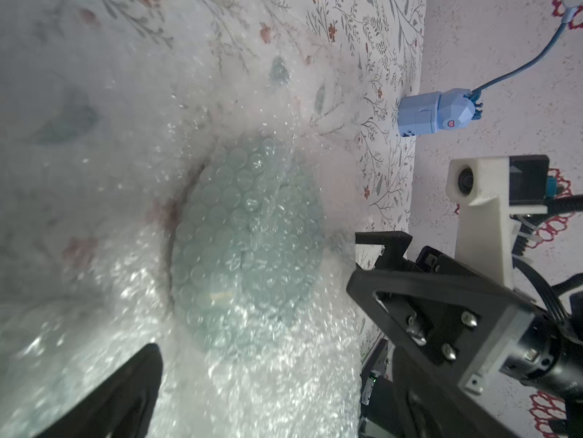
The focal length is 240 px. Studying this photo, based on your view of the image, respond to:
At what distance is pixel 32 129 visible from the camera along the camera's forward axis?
79 millimetres

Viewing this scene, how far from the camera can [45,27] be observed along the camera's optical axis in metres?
0.08

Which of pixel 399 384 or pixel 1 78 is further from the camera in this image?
pixel 399 384

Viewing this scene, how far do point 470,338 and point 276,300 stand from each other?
0.350ft

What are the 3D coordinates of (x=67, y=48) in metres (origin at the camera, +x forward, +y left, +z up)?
(0.083, 0.079, 0.056)

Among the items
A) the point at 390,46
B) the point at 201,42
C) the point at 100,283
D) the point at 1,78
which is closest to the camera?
the point at 1,78

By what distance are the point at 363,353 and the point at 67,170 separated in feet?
1.34

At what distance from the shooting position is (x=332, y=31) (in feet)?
0.69

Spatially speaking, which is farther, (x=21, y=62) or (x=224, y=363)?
(x=224, y=363)

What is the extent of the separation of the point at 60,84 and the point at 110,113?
1.6 centimetres

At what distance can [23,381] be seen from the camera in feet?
0.27

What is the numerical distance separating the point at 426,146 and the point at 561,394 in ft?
1.60

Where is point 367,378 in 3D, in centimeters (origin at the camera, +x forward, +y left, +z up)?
(37.9, -11.5, -22.8)

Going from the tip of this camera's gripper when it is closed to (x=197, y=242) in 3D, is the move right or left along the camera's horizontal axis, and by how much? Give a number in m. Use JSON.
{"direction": "left", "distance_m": 0.042}

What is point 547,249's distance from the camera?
0.50m

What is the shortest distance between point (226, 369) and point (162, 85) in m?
0.14

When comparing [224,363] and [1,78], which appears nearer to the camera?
[1,78]

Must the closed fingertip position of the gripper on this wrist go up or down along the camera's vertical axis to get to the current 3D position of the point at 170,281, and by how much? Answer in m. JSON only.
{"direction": "up", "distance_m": 0.021}

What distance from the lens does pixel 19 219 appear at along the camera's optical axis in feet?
0.26

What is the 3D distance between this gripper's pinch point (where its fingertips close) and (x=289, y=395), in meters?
0.07

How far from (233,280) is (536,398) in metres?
0.73

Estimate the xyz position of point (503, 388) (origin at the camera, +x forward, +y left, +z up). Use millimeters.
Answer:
(536, -450, -336)

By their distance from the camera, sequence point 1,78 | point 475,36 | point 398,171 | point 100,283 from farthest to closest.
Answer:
point 475,36 > point 398,171 > point 100,283 > point 1,78

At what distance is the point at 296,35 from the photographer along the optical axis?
0.17m

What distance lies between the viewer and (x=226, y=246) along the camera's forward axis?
112 millimetres

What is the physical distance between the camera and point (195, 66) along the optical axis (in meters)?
0.12

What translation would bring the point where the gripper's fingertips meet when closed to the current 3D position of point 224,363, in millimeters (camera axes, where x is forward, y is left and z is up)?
(32, 32, -21)
